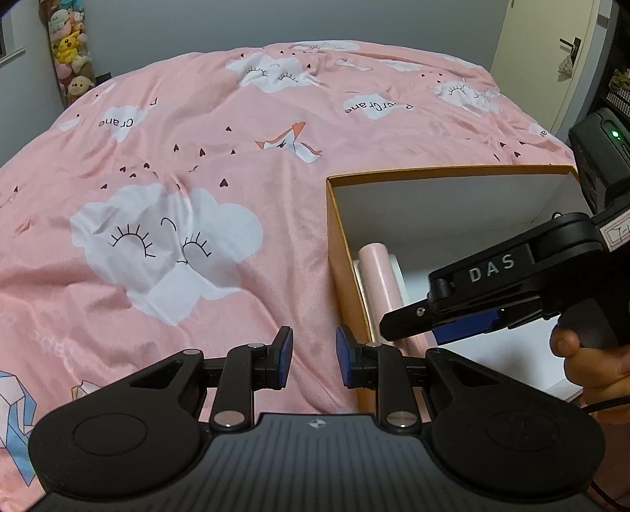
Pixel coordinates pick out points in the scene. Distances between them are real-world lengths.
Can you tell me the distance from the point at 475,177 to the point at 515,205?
0.10 meters

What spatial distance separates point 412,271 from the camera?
1.017 ft

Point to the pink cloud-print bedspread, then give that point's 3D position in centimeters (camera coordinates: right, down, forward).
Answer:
(197,177), at (-15.0, -10.8, 33.8)

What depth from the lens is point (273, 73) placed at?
1.980 feet

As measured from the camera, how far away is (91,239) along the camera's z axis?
0.25 metres

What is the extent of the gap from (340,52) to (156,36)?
4.413 feet

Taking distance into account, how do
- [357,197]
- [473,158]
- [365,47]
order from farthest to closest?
[365,47]
[473,158]
[357,197]

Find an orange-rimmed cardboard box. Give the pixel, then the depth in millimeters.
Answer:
(433, 171), 227 millimeters

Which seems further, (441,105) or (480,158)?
(441,105)

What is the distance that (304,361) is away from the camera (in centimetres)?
25.6

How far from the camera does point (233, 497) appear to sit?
0.124ft

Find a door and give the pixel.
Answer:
(551, 59)

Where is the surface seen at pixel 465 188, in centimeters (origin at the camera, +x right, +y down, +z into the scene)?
(14.1, -7.2, 24.9)

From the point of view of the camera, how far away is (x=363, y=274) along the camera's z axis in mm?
248

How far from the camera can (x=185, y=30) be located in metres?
1.26

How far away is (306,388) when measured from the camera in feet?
0.80

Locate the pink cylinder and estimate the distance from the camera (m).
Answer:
(378, 276), 0.236 m

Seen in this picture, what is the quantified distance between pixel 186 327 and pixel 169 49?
195.7 cm

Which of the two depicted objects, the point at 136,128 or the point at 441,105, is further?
the point at 441,105

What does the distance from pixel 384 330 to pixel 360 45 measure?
4.001 feet

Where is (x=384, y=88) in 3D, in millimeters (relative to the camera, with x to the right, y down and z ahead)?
(174, -454, 649)
